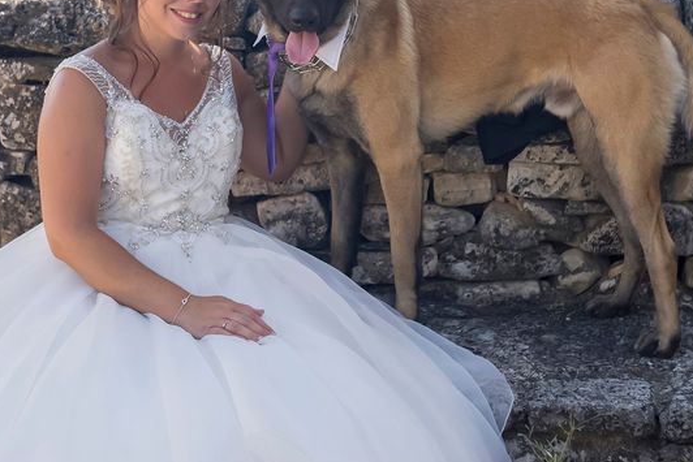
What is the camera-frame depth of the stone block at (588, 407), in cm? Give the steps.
Edges: (520, 406), (655, 406)
Physical size across the view ≈ 38.2 cm
Size in the image = 655 - 520 = 135 px
Focal length ≈ 1080 px
Depth = focal length * physical size / size in the image = 1080 * 38.2 / 135 = 305.6 cm
